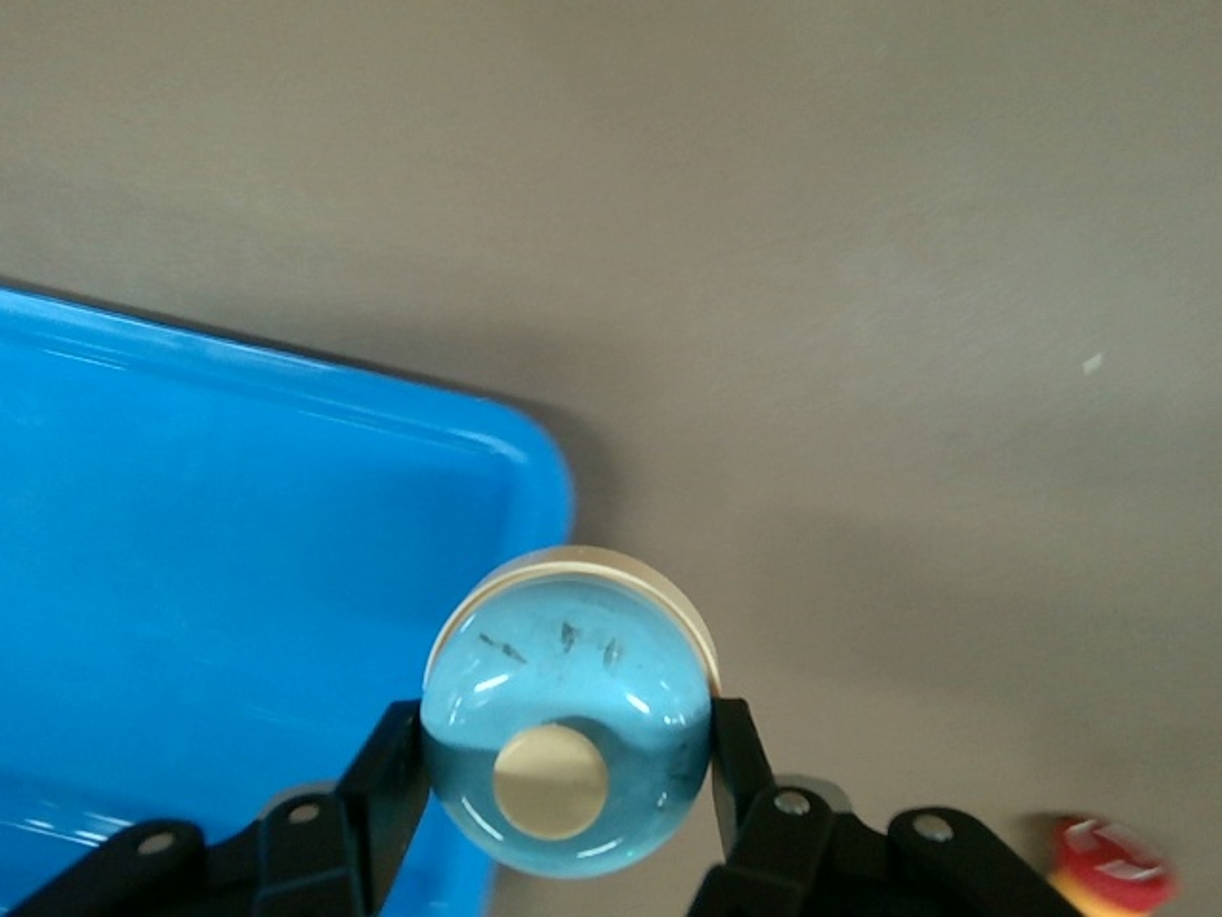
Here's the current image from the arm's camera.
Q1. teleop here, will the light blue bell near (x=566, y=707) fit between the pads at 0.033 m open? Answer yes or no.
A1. no

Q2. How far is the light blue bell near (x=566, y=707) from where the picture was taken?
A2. roughly 12.9 cm

